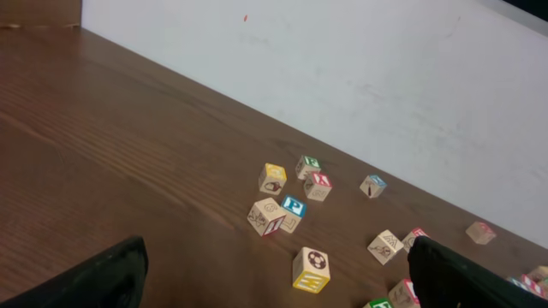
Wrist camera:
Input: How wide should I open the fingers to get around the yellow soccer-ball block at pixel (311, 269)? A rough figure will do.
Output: 38 mm
